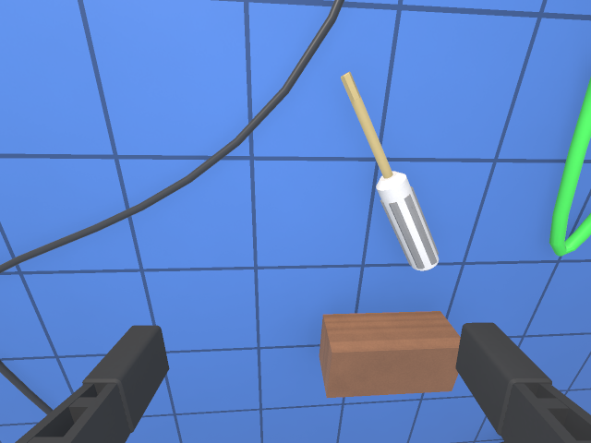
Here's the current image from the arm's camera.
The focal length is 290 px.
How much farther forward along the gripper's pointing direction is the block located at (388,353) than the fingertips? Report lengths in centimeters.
5.3 centimeters
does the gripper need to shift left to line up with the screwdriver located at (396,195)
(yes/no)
no
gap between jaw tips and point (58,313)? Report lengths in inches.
5.8 inches
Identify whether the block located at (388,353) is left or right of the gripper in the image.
right
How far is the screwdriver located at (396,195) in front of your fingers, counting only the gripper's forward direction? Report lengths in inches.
2.2 inches
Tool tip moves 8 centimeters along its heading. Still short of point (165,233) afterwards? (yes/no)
no
